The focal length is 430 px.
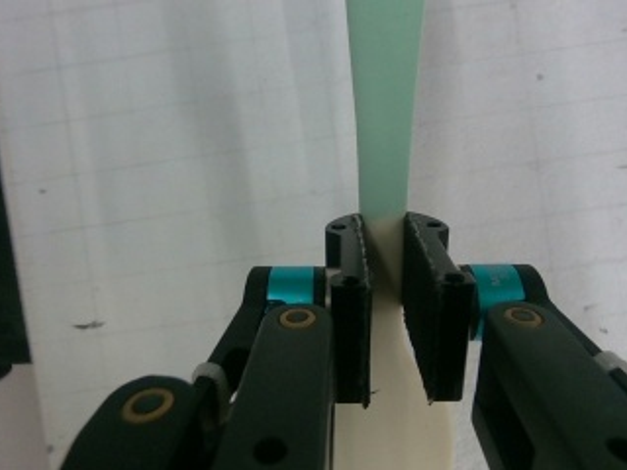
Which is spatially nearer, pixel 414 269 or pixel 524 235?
pixel 414 269

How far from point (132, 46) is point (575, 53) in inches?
6.28

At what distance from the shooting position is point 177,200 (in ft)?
0.514

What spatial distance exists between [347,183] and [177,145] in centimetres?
6.3

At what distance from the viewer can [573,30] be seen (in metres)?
0.147

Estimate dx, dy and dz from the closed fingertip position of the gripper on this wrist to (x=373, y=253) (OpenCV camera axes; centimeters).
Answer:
(0.0, -0.1, 0.2)

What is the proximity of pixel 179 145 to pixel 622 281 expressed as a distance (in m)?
0.168

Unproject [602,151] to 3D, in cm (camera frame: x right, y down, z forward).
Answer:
(10.4, -3.0, 14.7)

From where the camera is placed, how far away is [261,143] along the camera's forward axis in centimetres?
15.4

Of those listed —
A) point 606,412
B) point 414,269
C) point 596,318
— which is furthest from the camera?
point 596,318

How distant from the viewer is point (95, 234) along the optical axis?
6.25 inches

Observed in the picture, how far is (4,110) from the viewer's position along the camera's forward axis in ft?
0.524

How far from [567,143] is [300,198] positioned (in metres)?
0.098

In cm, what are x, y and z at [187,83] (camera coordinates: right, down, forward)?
(-4.5, -5.5, 15.6)

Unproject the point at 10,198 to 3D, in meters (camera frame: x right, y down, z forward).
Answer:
(-0.109, -0.013, 0.160)

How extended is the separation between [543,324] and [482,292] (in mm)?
12

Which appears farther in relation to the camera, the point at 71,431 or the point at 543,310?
the point at 71,431

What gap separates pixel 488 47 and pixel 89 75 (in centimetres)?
14.4

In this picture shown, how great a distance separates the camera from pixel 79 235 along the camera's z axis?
15.9 cm

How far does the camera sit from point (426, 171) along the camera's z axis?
151 mm

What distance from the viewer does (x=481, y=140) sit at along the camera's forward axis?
0.149 meters

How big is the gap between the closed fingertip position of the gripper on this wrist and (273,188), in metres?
0.057

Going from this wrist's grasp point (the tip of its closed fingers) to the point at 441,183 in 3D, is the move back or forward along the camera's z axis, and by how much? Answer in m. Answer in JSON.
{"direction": "forward", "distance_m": 0.039}

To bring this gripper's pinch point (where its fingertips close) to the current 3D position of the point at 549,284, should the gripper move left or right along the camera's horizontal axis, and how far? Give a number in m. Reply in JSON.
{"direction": "right", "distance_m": 0.070}

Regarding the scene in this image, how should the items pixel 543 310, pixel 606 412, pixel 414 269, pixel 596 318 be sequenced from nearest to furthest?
pixel 606 412, pixel 543 310, pixel 414 269, pixel 596 318

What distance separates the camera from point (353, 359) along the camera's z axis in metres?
0.074

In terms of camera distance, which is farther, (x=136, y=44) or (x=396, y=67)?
(x=136, y=44)
